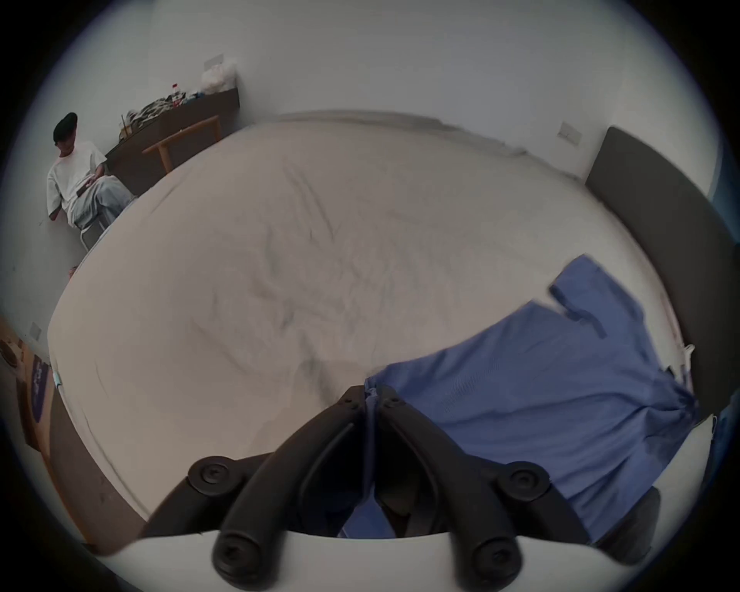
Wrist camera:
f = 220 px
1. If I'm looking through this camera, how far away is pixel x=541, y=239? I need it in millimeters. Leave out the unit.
296
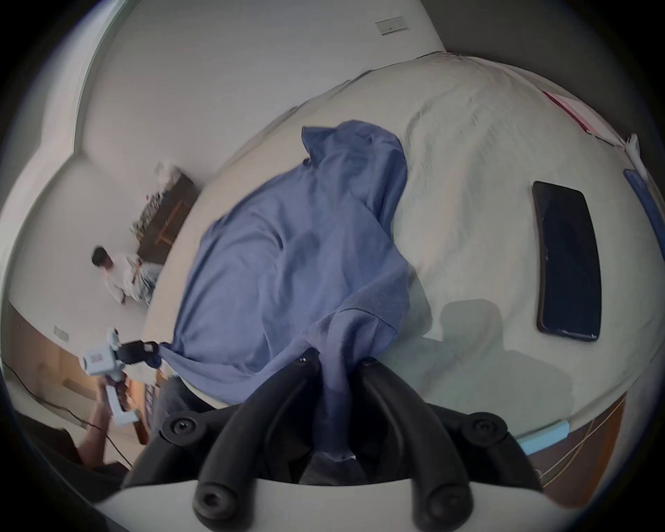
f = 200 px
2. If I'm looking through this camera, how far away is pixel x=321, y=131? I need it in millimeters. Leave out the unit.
347
